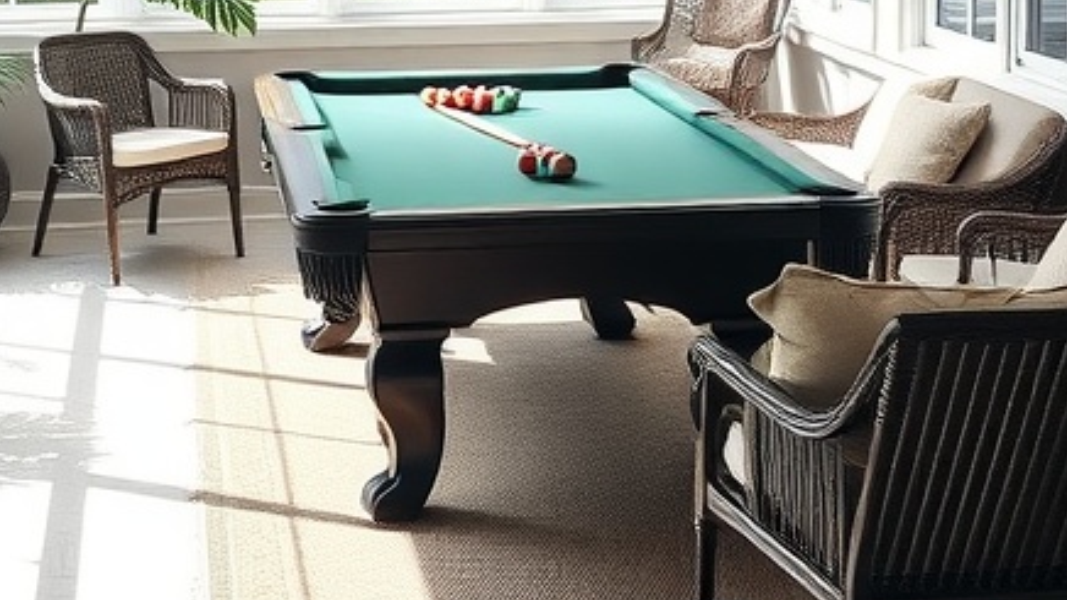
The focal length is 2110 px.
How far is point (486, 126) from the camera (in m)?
5.64
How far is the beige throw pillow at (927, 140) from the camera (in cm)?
607.4
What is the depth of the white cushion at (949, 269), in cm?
554.3
